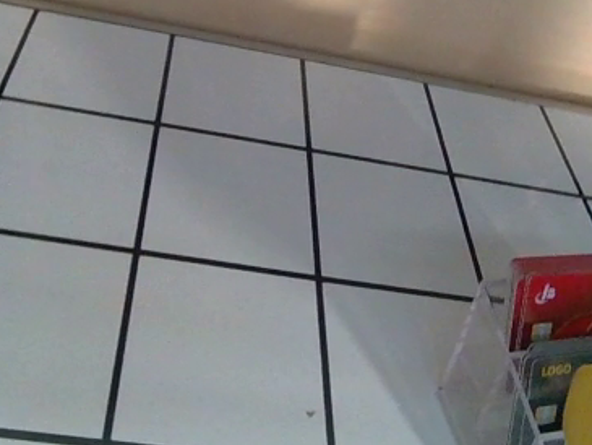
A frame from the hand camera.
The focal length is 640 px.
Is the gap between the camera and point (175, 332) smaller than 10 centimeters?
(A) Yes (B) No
B
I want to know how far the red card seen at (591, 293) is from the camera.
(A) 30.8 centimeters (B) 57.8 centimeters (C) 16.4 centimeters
A
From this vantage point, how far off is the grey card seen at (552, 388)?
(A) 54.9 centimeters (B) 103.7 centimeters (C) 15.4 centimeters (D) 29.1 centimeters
D
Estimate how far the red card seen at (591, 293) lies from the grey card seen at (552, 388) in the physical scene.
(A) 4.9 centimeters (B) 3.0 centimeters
A
